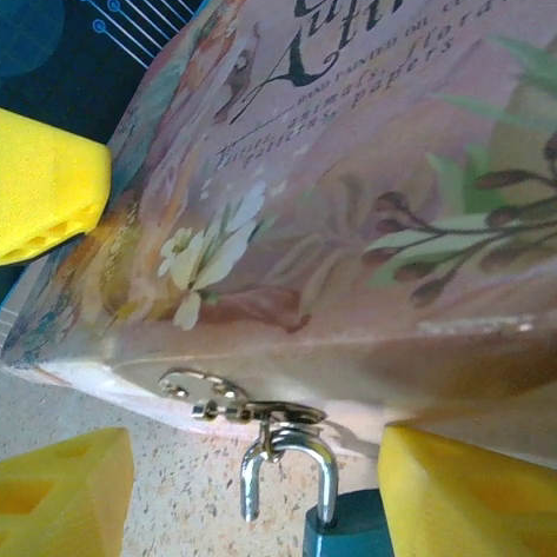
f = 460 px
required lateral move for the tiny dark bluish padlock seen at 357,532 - Right
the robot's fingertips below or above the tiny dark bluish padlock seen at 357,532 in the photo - Above
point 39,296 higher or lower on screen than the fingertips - Higher
